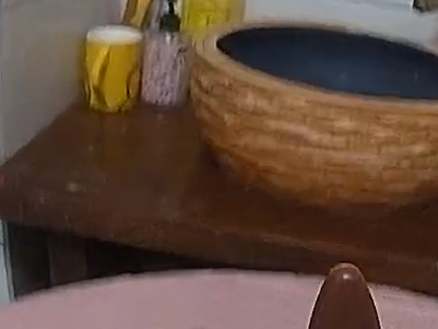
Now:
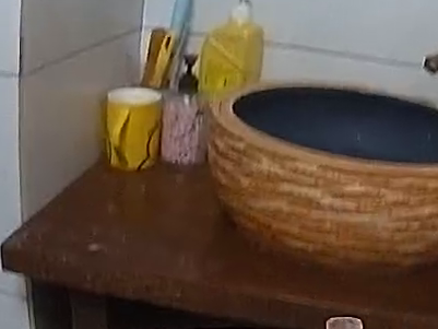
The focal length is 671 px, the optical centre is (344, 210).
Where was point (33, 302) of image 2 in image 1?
[10, 245]
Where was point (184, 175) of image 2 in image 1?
[164, 115]
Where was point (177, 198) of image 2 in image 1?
[158, 138]
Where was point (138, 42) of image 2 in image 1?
out of view
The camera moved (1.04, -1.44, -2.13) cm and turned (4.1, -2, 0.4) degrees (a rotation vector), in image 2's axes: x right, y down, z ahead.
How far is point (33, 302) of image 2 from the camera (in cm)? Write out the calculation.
In image 1: (10, 245)
Lens distortion: too large to triangulate
Depth by eye ≈ 81.2 cm
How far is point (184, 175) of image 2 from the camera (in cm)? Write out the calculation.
In image 1: (164, 115)
Lens distortion: too large to triangulate
Depth by eye ≈ 96.3 cm
